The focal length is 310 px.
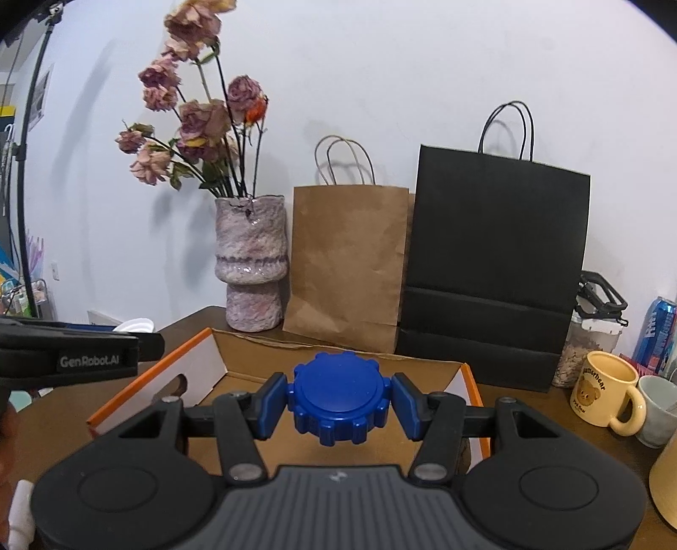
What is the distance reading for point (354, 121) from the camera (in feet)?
1.614

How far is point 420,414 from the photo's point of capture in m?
0.098

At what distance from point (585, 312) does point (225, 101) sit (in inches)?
23.68

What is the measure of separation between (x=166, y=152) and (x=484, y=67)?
0.565 m

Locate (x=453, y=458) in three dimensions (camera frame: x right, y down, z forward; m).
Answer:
(0.025, 0.034, 0.061)

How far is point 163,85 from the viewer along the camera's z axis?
13.13 inches

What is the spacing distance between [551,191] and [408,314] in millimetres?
275

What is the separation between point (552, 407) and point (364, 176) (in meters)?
0.487

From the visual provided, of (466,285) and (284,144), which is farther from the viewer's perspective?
(284,144)

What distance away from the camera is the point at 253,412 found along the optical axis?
0.097 meters

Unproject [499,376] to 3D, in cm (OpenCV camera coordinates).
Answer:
(23.8, 10.6, 42.2)

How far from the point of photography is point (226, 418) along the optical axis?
3.15 inches

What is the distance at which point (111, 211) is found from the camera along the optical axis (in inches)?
30.47

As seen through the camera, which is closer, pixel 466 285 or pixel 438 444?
pixel 438 444

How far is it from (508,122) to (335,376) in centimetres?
51.8

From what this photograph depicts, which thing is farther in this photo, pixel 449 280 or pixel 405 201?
pixel 405 201

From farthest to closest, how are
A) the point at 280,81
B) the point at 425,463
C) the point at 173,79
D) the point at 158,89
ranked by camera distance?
the point at 280,81 > the point at 158,89 > the point at 173,79 > the point at 425,463

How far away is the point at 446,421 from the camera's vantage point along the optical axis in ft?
0.258

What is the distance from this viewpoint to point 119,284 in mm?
850

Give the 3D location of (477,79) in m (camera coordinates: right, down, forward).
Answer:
(0.235, -0.387, 0.396)

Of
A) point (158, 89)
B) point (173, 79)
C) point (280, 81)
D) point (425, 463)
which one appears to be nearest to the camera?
point (425, 463)

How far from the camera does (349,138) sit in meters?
0.505

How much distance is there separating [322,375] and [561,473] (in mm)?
110
